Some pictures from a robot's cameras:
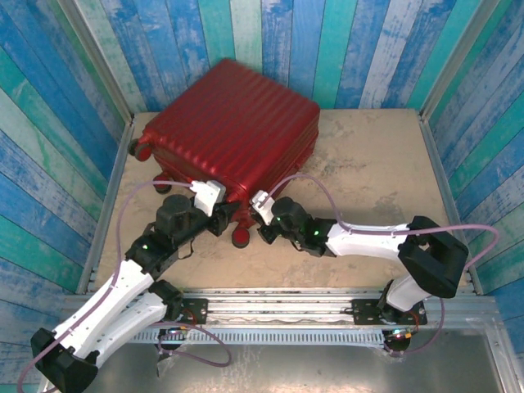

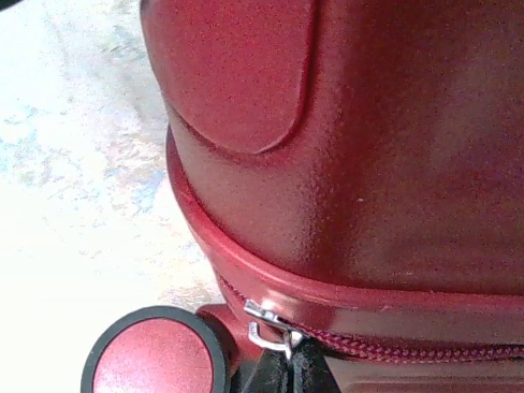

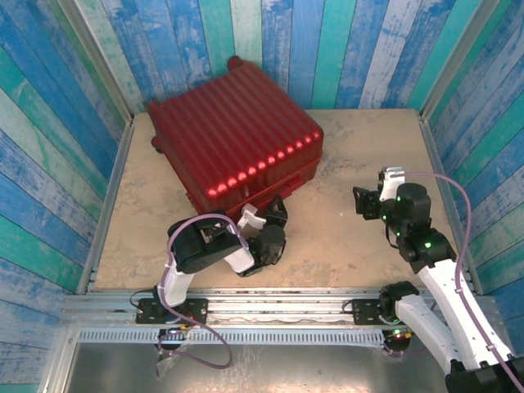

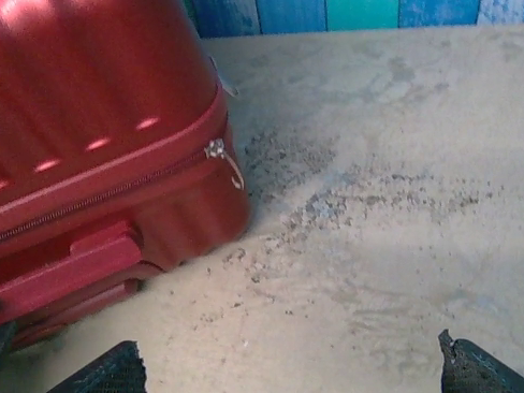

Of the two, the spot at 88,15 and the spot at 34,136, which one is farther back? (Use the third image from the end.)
The spot at 88,15
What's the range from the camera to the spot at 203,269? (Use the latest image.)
14.6 in
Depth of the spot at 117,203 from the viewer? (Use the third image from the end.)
10.3 in
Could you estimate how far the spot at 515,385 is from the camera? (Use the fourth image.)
2.6 in
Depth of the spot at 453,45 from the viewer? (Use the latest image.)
19.4 in
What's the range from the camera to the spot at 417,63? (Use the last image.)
19.2 in
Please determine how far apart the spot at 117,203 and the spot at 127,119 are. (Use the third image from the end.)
2.8 in
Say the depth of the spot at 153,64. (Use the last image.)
8.7 in
